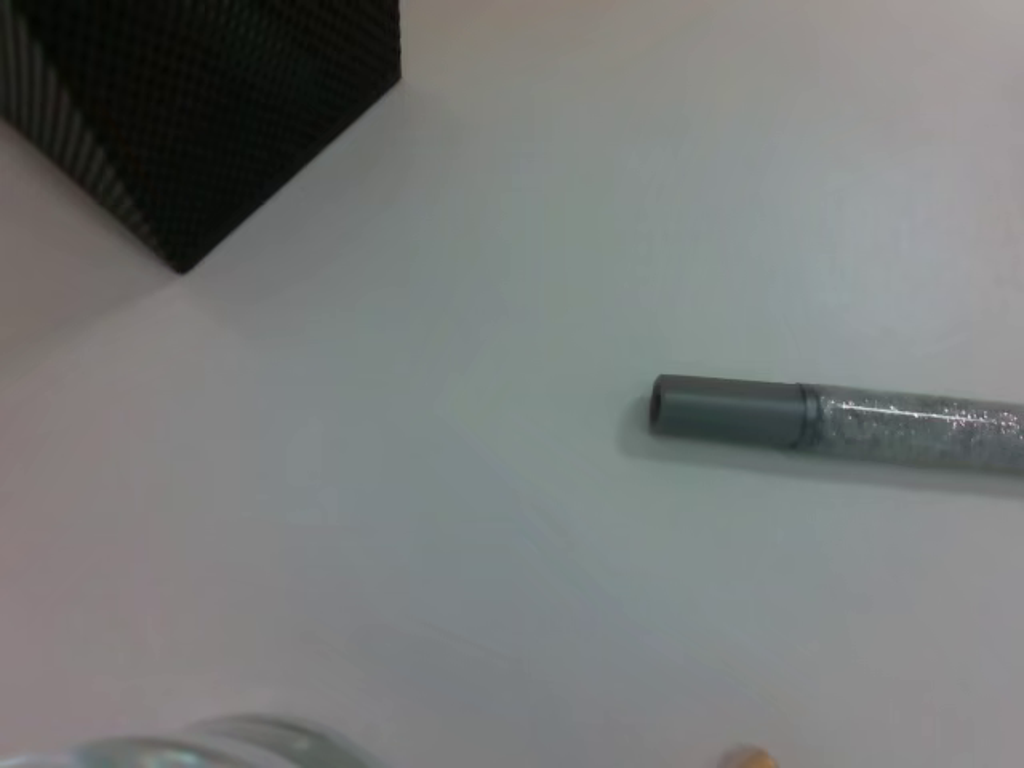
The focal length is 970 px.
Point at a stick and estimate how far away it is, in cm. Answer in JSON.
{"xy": [832, 418], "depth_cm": 20.0}
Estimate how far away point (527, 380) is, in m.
0.214
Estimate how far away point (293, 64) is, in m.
0.187
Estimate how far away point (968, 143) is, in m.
0.242
